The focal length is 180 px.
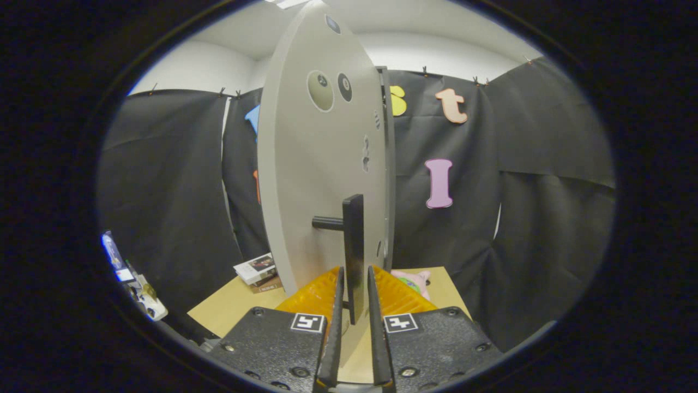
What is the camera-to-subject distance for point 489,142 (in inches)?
29.03

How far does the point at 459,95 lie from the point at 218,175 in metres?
1.657

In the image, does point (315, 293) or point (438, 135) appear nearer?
point (315, 293)

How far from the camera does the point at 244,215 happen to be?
99.9 cm

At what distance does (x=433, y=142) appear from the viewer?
0.818 m

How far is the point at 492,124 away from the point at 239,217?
175.8 centimetres

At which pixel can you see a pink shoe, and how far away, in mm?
(413, 280), 620 mm

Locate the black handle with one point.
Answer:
(353,250)

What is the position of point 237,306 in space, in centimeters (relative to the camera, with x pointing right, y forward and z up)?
(-52.2, 49.2, -55.3)

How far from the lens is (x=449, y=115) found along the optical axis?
2.516 ft

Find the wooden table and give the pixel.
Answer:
(231,305)

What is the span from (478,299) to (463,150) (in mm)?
1183

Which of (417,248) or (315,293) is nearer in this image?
(315,293)

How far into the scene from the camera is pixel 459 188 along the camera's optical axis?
838mm

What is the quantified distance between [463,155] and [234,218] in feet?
4.993

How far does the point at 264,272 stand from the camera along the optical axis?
665 millimetres

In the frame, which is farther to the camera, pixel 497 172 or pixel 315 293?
pixel 497 172

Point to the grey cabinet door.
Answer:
(319, 180)

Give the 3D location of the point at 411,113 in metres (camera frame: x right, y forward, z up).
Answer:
(0.308, 0.804, 0.521)

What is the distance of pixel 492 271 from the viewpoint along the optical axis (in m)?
0.743

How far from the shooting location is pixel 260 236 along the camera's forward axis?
3.306ft
